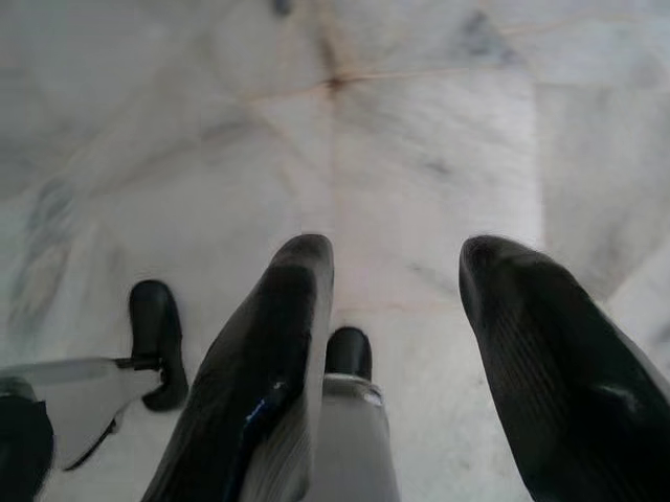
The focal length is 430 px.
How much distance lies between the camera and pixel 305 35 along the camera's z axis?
2.211ft

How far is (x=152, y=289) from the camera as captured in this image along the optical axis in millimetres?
629

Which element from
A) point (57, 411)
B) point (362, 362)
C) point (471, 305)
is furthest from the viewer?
point (362, 362)

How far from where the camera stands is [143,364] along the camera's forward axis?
0.55 meters

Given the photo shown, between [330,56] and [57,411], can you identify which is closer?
[57,411]

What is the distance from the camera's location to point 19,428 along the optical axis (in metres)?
0.31

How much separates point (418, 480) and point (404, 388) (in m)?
0.14

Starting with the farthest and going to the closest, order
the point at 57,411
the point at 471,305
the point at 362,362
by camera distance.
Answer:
the point at 362,362, the point at 57,411, the point at 471,305

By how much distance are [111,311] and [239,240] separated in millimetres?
227

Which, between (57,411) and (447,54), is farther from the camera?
(447,54)

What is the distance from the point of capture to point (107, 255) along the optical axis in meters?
0.66

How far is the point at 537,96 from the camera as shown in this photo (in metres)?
0.66

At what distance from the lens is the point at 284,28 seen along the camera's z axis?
2.230 ft

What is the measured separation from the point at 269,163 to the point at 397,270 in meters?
0.26

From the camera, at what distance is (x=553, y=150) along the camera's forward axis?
0.65 meters

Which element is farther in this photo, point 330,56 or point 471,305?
point 330,56

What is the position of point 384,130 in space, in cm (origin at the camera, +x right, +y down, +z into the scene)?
(7.8, -17.9, 65.6)

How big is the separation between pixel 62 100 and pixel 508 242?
95.4 cm

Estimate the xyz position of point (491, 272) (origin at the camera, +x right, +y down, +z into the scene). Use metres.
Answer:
(0.030, 0.005, 0.080)

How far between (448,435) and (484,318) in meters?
0.61

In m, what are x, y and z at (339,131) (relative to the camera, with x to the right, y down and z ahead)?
(0.009, -0.178, 0.657)

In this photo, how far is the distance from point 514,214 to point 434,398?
0.990 ft

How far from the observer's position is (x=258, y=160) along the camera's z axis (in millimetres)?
661
